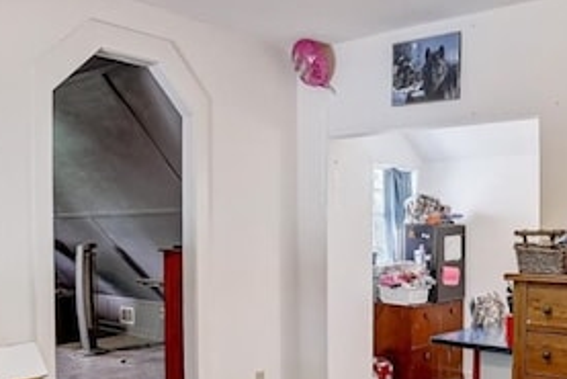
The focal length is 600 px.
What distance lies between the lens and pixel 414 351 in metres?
4.47

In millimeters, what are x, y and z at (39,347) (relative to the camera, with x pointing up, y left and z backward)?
(-787, 1141, -3223)

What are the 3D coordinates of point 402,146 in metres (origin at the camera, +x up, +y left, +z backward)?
(0.37, -1.06, -5.23)

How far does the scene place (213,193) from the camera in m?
3.90

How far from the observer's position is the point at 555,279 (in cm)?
237

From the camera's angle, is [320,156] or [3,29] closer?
[3,29]

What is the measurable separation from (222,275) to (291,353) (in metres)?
0.79

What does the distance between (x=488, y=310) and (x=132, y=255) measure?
3.81 m

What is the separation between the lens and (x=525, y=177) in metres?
4.73

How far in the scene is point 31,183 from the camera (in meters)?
3.27

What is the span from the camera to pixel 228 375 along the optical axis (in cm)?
385

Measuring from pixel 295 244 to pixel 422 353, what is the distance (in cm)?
136

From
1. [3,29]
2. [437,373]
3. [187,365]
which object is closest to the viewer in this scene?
[3,29]

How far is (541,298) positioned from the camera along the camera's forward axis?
2.43 m

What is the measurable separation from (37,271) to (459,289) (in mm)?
3155

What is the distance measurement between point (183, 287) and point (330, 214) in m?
1.05

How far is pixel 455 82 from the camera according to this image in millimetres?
3410

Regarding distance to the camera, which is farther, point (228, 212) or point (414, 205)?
point (414, 205)

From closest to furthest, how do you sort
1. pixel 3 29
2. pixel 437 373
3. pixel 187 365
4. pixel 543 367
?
1. pixel 543 367
2. pixel 3 29
3. pixel 187 365
4. pixel 437 373

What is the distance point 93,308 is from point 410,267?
338cm

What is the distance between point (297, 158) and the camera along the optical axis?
14.2 feet

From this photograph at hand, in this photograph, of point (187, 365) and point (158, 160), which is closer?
point (187, 365)

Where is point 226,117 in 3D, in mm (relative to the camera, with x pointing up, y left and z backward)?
(431, 315, -3994)
